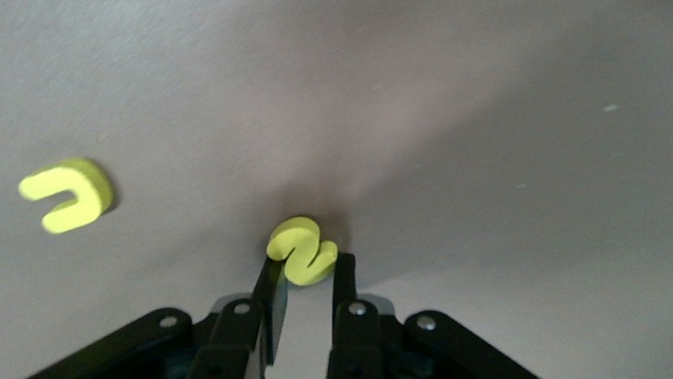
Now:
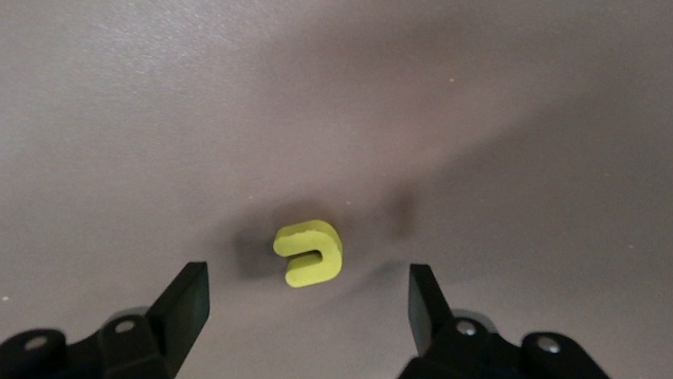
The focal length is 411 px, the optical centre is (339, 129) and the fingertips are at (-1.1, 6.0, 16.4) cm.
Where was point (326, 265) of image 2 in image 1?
[81, 207]
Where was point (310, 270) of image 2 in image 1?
[67, 213]
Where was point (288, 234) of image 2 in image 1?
[35, 175]
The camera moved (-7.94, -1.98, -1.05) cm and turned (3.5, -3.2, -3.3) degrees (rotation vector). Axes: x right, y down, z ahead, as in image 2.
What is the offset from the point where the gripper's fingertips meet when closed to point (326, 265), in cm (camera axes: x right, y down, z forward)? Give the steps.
Match in image 1: (81, 207)
Lens distortion: small
With the camera's turn undone = (81, 207) rotated by (-3.5, 3.2, 3.3) degrees = (104, 216)
Shift in x = 104 - 326 = -222 px
Pixels from centre = 104 - 339 = -235 px
Depth = (focal length · move right - pixels from centre · move ahead) / shift = (411 · (-7.94) - (-235) · (-1.05)) / (-222) = (-3263.34 - 246.75) / (-222) = -3510.09 / (-222) = 15.8 cm
Right of the camera = (x - centre x) · depth / focal length = (326 - 339) · 15.8 / 411 = -0.5 cm
Down from the camera = (y - centre y) · depth / focal length = (265 - 129) · 15.8 / 411 = 5.2 cm
From the fingertips = (right, down, depth) - fingertips = (-0.5, 5.2, 15.8) - (-1.1, 6.0, 16.4) = (0.6, -0.8, -0.6) cm
Between the fingers? yes
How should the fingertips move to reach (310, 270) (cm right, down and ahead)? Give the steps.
Match in image 1: (67, 213)
Lens distortion: small
With the camera's turn undone = (67, 213) rotated by (-3.5, 3.2, 3.3) degrees = (91, 221)
Shift in x = 91 - 310 = -219 px
Pixels from centre = 91 - 339 = -248 px
Depth = (focal length · move right - pixels from centre · move ahead) / shift = (411 · (-7.94) - (-248) · (-1.05)) / (-219) = (-3263.34 - 260.4) / (-219) = -3523.74 / (-219) = 16.1 cm
Right of the camera = (x - centre x) · depth / focal length = (310 - 339) · 16.1 / 411 = -1.1 cm
Down from the camera = (y - centre y) · depth / focal length = (270 - 129) · 16.1 / 411 = 5.5 cm
From the fingertips = (right, down, depth) - fingertips = (-1.1, 5.5, 16.1) - (-1.1, 6.0, 16.4) = (0.0, -0.5, -0.3) cm
Between the fingers? yes
